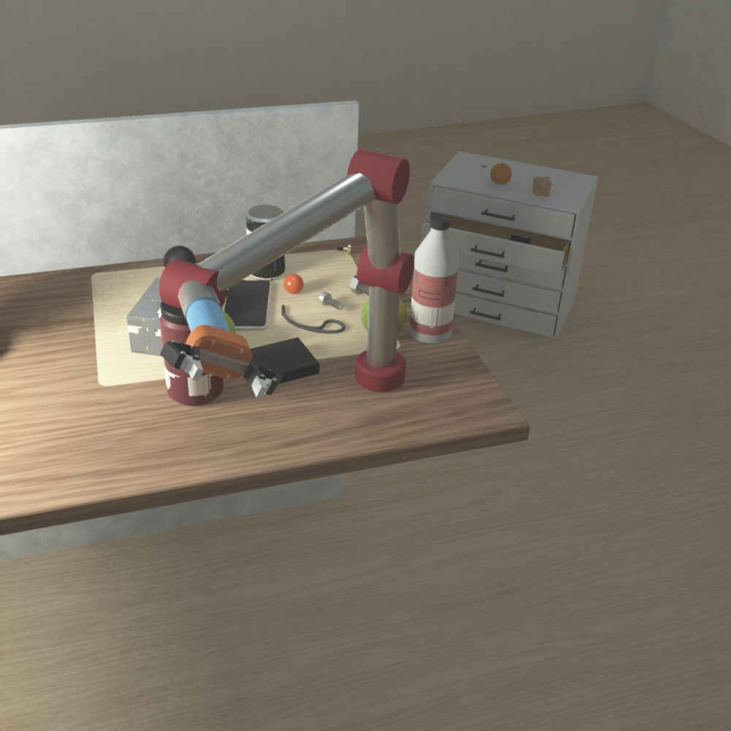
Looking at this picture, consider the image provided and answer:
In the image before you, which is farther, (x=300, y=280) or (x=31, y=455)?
(x=300, y=280)

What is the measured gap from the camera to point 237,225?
2004 mm

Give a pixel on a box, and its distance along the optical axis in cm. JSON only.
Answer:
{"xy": [286, 359], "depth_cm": 140.8}

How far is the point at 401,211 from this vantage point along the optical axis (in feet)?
13.433

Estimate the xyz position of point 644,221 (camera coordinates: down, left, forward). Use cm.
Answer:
(-64.4, -124.5, 410.0)

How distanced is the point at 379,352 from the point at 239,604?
3.658 ft

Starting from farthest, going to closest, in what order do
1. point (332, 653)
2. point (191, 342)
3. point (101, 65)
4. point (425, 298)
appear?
point (101, 65) → point (332, 653) → point (425, 298) → point (191, 342)

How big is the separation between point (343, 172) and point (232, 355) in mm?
1090

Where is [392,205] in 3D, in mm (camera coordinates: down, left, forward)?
(-209, -36, 1198)

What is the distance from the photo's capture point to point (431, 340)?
58.80 inches

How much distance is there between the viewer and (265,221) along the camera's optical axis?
5.167 ft

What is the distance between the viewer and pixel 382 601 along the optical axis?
225.9cm

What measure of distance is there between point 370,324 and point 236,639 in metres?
1.115

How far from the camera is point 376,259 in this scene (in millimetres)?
1262

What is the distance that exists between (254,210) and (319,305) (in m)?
0.203

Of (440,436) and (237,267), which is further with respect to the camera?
(440,436)

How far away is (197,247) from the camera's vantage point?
2.004 metres

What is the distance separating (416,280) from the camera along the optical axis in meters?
1.452
